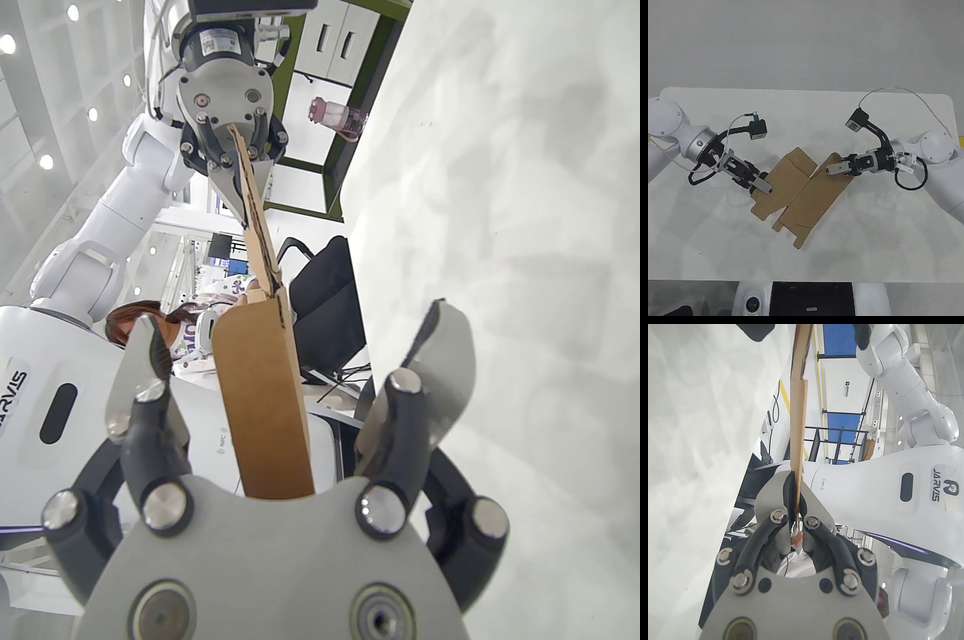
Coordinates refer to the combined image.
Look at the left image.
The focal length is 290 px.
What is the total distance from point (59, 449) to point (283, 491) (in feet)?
1.202

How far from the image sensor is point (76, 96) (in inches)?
140.71

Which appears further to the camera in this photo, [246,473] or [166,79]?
[166,79]

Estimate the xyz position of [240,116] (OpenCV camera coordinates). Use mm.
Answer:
(-59, -155, 201)

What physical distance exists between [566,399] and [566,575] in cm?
10.5

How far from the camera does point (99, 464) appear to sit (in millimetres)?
71

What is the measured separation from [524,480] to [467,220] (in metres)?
0.218

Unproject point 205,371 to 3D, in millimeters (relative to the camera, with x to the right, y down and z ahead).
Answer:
(-405, 179, 992)

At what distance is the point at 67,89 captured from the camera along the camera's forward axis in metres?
3.406

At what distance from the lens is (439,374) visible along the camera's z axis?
0.088 meters

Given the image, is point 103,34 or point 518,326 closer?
point 518,326

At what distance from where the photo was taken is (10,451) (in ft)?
0.842

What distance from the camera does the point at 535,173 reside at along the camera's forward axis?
0.211 meters

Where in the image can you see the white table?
(513,243)

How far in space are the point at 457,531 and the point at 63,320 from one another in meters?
0.493

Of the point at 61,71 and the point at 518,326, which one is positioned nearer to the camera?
the point at 518,326

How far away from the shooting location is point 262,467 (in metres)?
0.086

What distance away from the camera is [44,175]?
356.2cm
